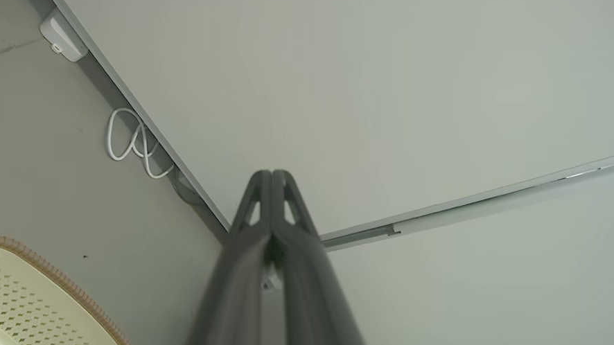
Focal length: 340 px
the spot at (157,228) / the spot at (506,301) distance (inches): 41.1
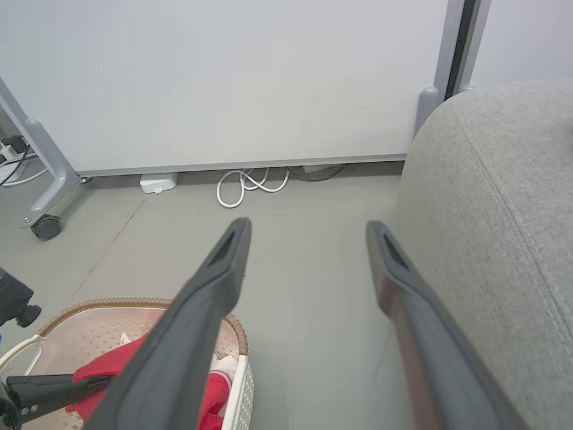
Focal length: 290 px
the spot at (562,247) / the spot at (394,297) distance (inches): 6.3
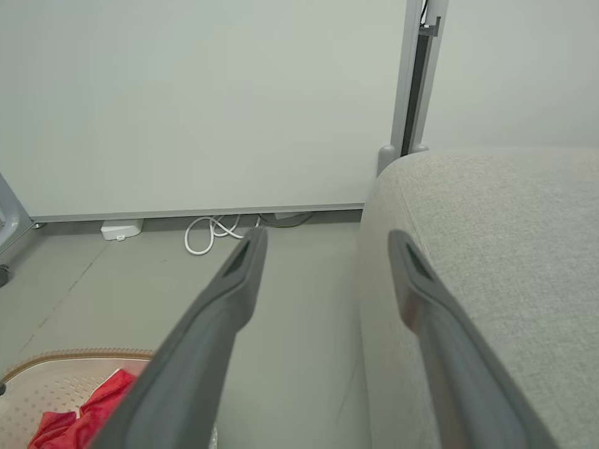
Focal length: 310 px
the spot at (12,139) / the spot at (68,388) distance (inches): 23.2
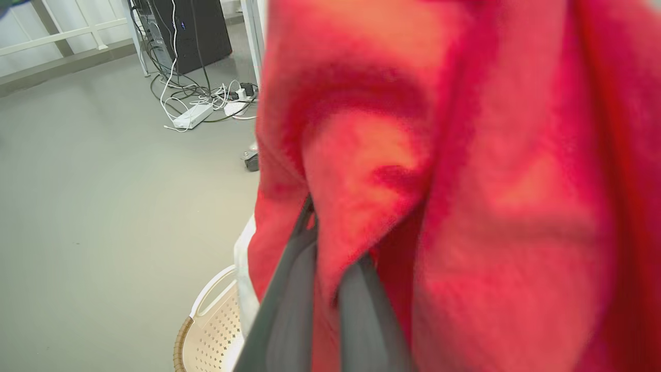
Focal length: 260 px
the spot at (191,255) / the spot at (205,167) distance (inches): 14.8
